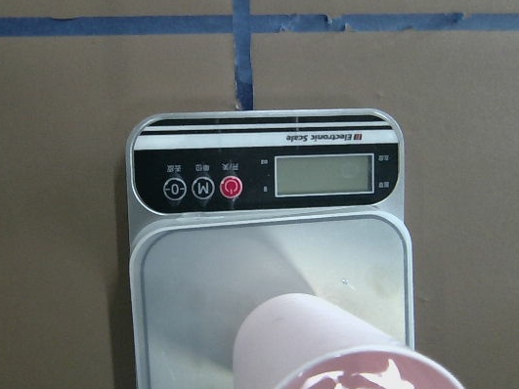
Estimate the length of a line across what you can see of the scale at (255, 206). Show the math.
Physical size ≈ 14.3 cm
Opposite edges: (130, 271), (410, 262)
Apparent size = sqrt((410 - 130)^2 + (271 - 262)^2) = 280 px
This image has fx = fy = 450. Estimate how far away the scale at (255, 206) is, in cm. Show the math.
Distance = focal length * physical size / apparent size = 450 * 14.3 / 280 = 23.0 cm
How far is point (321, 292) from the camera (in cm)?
23.2
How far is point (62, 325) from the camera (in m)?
0.25
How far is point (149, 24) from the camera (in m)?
0.25
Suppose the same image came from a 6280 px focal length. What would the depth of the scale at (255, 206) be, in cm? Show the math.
Distance = focal length * physical size / apparent size = 6280 * 14.3 / 280 = 320.7 cm
